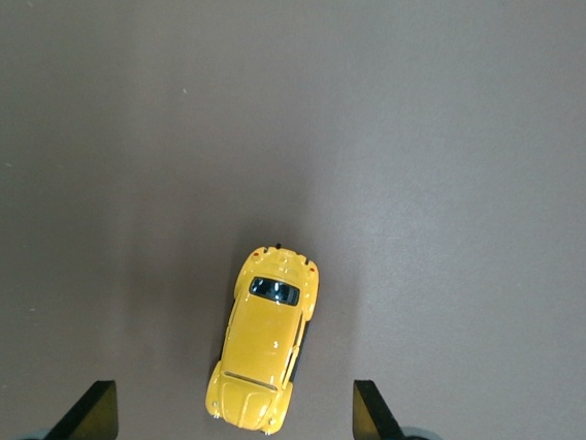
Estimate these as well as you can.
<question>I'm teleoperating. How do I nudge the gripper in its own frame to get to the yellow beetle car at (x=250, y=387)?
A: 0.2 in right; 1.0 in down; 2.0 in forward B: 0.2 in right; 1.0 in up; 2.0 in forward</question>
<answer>A: 0.2 in right; 1.0 in down; 2.0 in forward</answer>
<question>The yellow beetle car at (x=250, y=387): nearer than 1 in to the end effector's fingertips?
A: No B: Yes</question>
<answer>A: No</answer>
